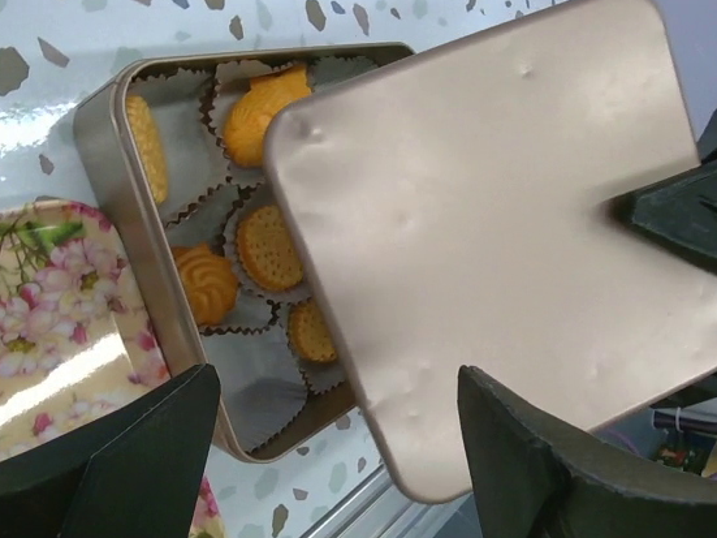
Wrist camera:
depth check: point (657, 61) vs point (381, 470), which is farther point (381, 470)
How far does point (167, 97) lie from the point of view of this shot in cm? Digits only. 24.8
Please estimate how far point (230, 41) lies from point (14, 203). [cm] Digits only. 14.0
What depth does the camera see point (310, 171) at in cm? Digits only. 18.9
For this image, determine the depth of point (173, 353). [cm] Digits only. 23.3
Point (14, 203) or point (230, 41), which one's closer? point (14, 203)
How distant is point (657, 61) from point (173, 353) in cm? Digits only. 24.7
